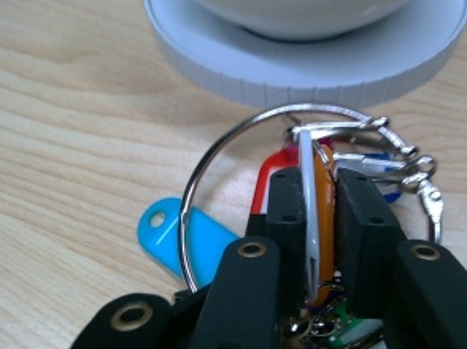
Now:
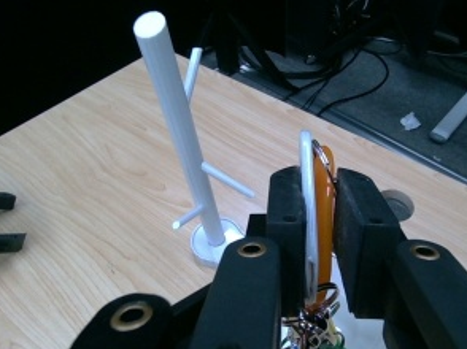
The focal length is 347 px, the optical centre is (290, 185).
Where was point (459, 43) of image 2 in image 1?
out of view
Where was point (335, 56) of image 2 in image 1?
out of view
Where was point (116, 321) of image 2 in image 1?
on the gripper
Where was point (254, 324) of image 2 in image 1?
on the gripper
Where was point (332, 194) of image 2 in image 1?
moved
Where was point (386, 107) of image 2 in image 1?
out of view
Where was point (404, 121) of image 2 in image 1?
out of view
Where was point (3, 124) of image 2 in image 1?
out of view
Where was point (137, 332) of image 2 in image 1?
on the gripper
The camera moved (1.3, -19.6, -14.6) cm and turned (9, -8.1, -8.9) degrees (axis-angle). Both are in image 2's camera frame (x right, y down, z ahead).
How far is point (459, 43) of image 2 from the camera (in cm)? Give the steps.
In image 1: out of view, so can't triangulate
Estimated depth ≈ 179.5 cm
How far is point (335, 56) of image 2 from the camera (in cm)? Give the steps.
In image 1: out of view, so can't triangulate
Estimated depth ≈ 173.6 cm
